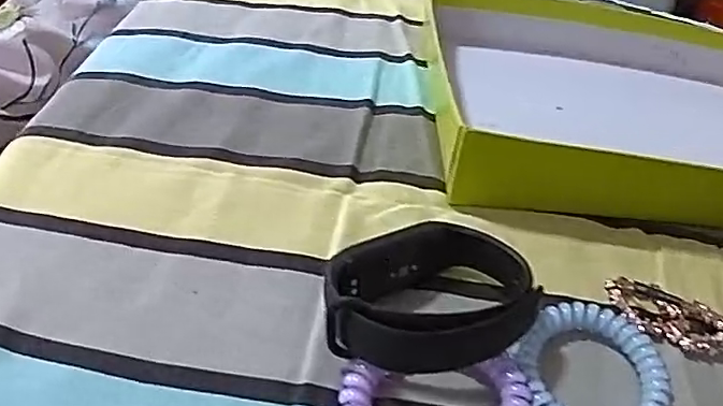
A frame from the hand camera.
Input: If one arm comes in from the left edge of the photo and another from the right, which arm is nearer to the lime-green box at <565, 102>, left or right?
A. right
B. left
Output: A. right
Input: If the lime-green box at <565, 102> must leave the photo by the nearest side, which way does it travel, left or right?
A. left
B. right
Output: B. right
